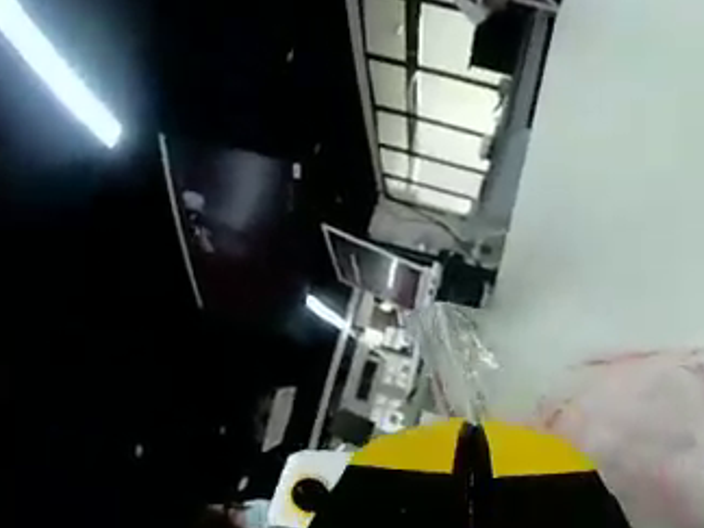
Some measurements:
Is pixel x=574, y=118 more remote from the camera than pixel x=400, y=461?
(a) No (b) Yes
b

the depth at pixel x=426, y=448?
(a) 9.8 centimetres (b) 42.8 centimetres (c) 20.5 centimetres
a

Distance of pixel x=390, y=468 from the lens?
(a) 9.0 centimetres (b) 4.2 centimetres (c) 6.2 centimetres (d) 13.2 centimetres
a

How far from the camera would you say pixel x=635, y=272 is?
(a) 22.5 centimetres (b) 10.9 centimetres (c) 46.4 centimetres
a

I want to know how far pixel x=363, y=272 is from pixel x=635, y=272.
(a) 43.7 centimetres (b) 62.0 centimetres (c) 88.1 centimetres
c

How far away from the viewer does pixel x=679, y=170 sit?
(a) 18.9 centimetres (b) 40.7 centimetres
a

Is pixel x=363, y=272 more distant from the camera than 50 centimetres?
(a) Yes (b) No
a

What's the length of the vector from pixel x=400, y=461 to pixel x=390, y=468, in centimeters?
0.3 centimetres

